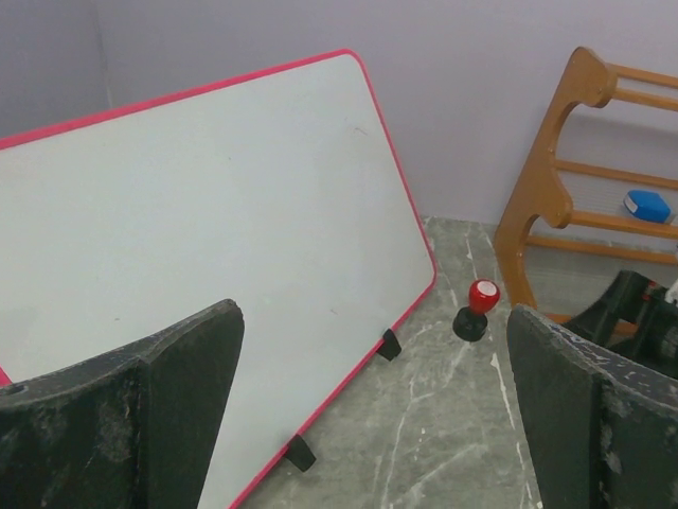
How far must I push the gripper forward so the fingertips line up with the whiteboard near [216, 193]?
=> Estimated 7.3 inches.
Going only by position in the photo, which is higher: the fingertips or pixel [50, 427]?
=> In the photo, the fingertips appear higher than pixel [50, 427].
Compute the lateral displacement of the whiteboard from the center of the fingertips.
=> From here, 5.3 inches left.
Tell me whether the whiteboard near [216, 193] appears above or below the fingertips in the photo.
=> The whiteboard near [216, 193] appears above the fingertips in the photo.
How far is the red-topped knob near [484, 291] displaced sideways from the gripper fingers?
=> Maybe 4.4 inches right.
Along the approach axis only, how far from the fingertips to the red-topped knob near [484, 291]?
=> Something like 8.9 inches.
